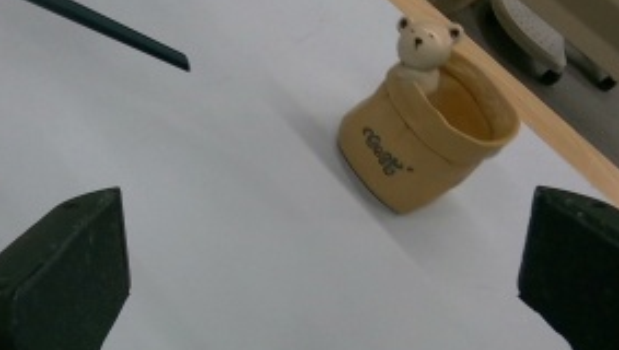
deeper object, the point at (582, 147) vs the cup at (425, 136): The point at (582, 147)
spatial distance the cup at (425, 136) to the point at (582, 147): 30.3 cm
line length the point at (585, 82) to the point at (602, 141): 32.7 cm
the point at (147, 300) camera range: 21.2 cm
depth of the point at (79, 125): 25.1 cm
